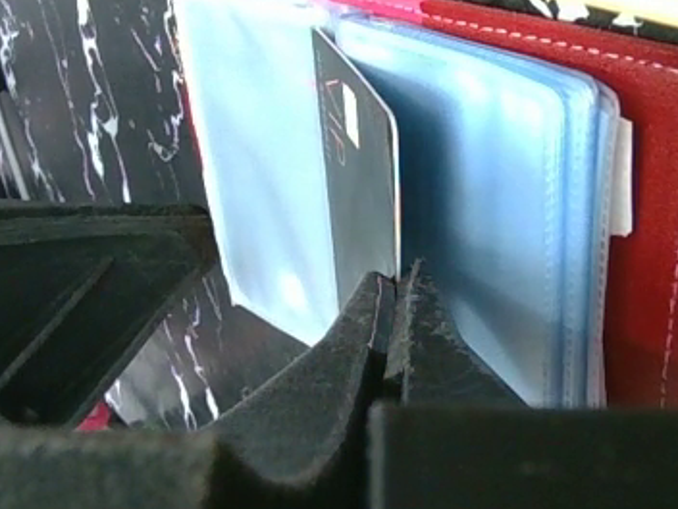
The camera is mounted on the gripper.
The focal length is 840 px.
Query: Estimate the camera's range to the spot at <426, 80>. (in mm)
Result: ~137 mm
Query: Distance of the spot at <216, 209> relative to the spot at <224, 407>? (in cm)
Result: ~13.7 cm
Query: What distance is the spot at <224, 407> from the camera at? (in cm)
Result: ~34.0 cm
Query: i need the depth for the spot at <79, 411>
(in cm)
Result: ~24.1 cm
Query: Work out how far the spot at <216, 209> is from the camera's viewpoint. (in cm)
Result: ~22.3 cm
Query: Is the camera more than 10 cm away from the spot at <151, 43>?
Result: Yes
